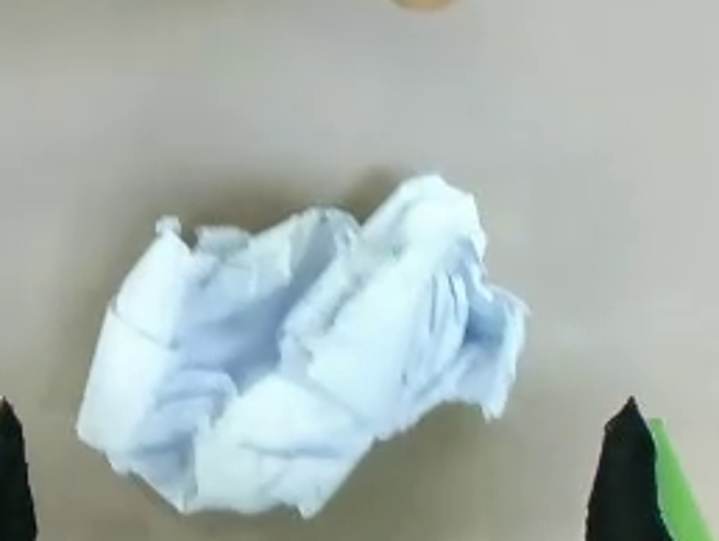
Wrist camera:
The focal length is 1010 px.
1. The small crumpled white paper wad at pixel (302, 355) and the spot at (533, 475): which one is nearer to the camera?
The small crumpled white paper wad at pixel (302, 355).
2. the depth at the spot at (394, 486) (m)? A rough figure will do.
0.19 m.
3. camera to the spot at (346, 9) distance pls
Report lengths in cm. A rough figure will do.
19 cm.
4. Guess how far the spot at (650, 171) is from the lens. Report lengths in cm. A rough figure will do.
21 cm.
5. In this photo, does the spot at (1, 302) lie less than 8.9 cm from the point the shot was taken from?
No.
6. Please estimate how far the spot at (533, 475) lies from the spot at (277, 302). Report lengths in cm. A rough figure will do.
8 cm.
